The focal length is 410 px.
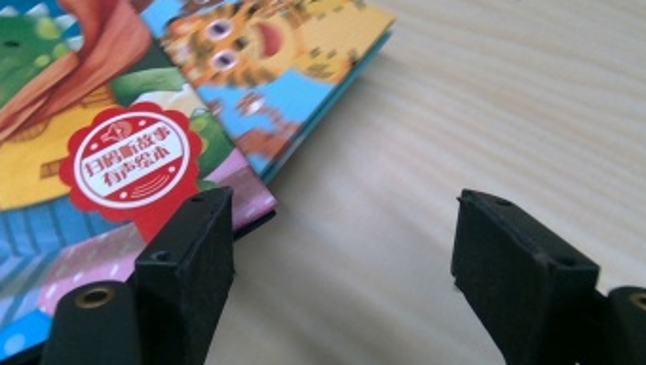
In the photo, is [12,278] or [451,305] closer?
[12,278]

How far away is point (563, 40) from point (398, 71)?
82mm

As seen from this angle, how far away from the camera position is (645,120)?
176mm

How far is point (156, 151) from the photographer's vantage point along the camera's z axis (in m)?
0.105

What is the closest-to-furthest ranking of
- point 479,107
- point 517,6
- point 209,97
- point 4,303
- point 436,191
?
point 4,303 → point 209,97 → point 436,191 → point 479,107 → point 517,6

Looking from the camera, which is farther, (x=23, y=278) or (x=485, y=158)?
(x=485, y=158)

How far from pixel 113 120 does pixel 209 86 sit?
1.43 inches

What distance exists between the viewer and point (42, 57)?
4.62 inches

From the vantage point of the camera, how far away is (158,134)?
0.350ft

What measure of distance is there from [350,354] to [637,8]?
0.712ft

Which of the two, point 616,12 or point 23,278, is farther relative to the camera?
point 616,12

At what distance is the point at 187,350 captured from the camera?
6.5cm

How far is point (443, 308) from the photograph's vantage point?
134mm

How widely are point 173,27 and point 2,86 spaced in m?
0.058

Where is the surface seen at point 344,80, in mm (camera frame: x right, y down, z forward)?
(7, -35, 143)

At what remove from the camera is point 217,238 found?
79 millimetres

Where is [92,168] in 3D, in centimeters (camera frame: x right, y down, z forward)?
(-5.7, -0.4, 10.0)

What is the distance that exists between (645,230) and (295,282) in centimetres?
12.5

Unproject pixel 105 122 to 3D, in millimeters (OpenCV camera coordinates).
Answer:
(-57, -16, 104)

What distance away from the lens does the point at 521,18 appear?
0.664ft

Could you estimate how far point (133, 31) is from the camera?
5.34 inches

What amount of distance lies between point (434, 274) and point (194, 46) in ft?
0.369

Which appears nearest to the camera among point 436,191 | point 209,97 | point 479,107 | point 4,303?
point 4,303
